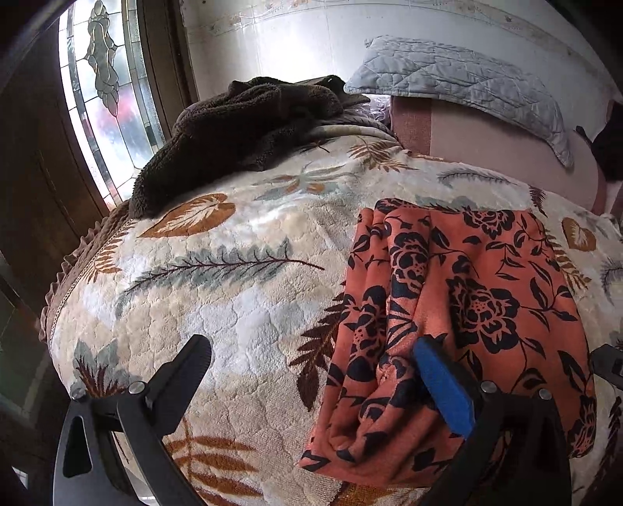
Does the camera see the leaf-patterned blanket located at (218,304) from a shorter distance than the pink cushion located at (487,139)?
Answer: Yep
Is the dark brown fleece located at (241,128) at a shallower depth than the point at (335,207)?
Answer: Nope
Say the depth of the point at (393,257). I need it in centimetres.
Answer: 16.7 cm
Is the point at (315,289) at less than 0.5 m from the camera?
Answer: Yep
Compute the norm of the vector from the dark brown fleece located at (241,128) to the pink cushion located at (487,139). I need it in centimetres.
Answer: 57.9 cm
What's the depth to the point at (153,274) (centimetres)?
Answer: 24.6 cm
